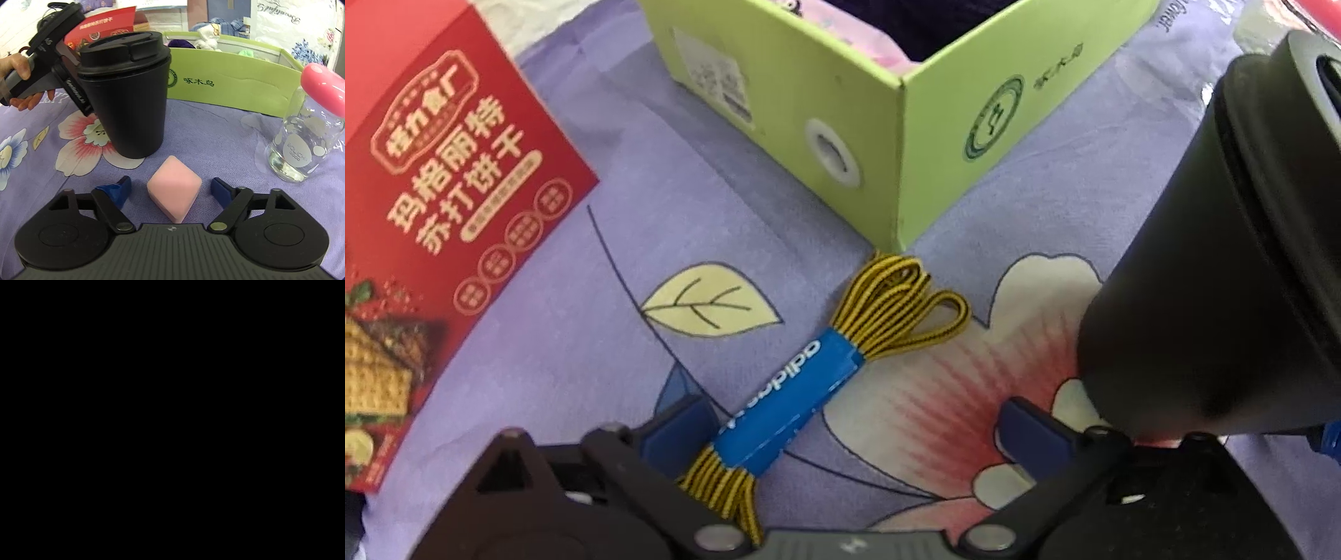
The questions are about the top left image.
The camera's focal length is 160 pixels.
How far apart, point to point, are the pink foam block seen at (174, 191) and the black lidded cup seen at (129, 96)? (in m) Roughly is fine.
0.08m

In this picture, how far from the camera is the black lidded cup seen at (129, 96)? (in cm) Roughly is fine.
11cm

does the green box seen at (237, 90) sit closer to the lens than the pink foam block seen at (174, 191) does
nope

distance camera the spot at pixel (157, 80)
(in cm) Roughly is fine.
11cm

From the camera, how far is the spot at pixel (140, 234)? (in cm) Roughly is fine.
5cm

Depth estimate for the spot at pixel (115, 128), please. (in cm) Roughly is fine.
14cm

